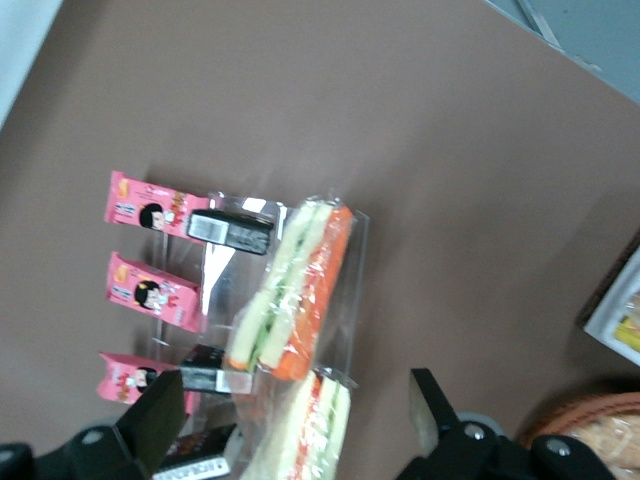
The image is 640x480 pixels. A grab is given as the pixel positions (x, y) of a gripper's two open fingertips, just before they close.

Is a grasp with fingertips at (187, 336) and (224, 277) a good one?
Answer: No

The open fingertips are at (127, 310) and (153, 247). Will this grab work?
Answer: Yes

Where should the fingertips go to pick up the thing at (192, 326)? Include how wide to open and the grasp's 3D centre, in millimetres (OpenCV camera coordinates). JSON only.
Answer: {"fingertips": [[150, 317], [174, 256]], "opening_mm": 83, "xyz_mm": [-194, 56, 458]}

